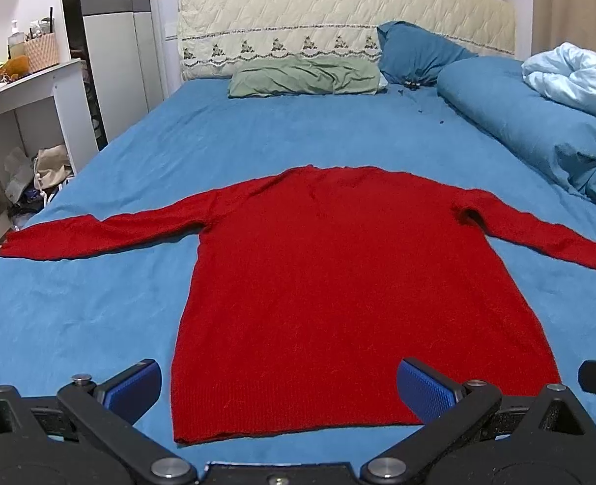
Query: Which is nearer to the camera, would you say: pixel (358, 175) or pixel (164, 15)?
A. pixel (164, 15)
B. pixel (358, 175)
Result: B
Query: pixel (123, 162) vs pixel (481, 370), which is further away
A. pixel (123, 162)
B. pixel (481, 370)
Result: A
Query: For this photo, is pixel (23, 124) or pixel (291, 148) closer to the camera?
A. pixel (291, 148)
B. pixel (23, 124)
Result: A
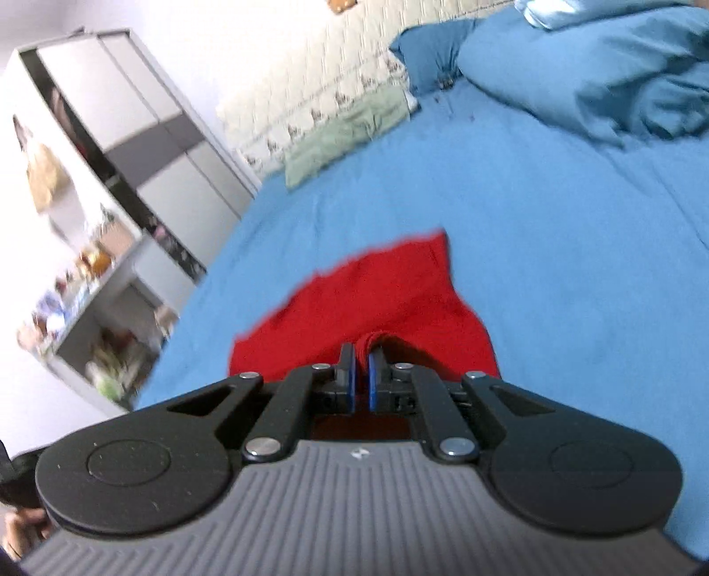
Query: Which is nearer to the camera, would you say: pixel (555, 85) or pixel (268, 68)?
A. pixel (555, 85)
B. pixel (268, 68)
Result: A
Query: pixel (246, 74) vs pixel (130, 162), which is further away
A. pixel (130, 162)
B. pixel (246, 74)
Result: B
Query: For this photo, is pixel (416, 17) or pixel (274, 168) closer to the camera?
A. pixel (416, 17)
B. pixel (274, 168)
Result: A
